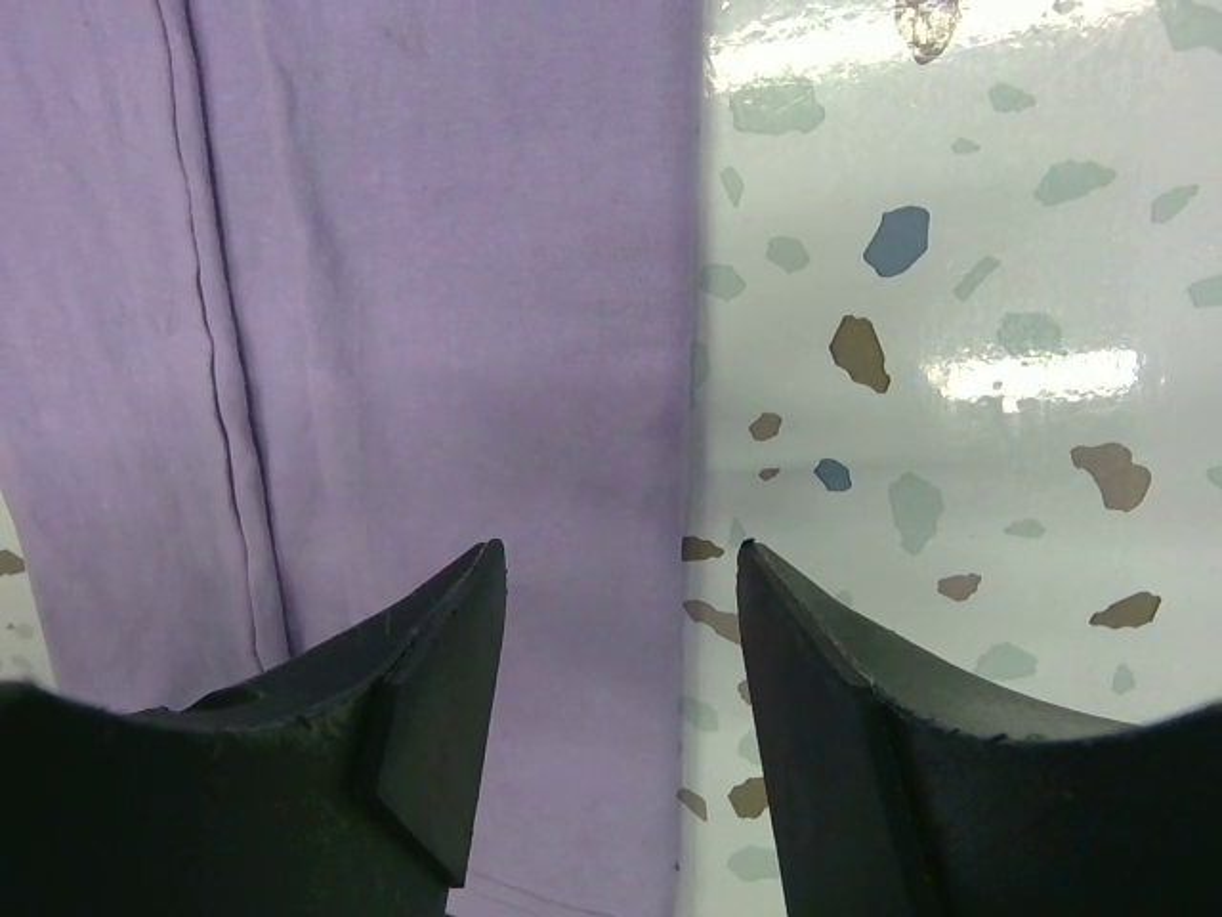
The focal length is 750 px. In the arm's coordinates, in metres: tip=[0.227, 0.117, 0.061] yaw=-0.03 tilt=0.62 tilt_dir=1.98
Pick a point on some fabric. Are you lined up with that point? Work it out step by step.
Fabric: pixel (350, 272)
Where the gripper would land, going straight down: (679, 476)
Offset right in the picture ~ -0.091 m
Offset up in the picture ~ 0.050 m
Picture right, in the arm's axes = (cos(yaw), sin(yaw)) = (cos(-0.03), sin(-0.03)) = (1.000, -0.030)
Picture up, in the arm's axes = (-sin(yaw), cos(yaw)) = (0.030, 1.000)
Move = offset right * picture right + offset up * picture up = -0.091 * (1.000, -0.030) + 0.050 * (0.030, 1.000) = (-0.089, 0.053) m
Target = tip + move = (0.227, 0.117) + (-0.089, 0.053) = (0.138, 0.170) m
Distance to move = sqrt((-0.089)**2 + 0.053**2) = 0.104 m
Lined up (within 0.02 m)? 0.104 >= 0.02, so no
